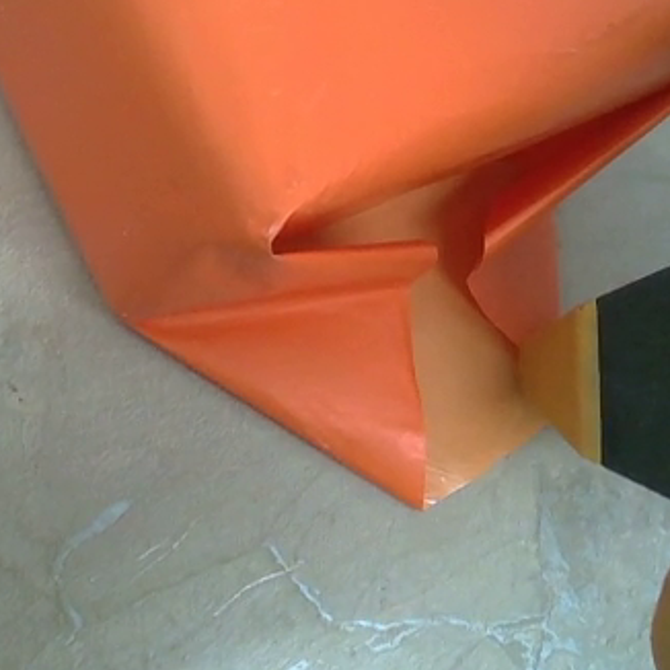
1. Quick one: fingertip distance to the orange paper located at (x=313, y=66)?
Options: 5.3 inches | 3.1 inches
3.1 inches
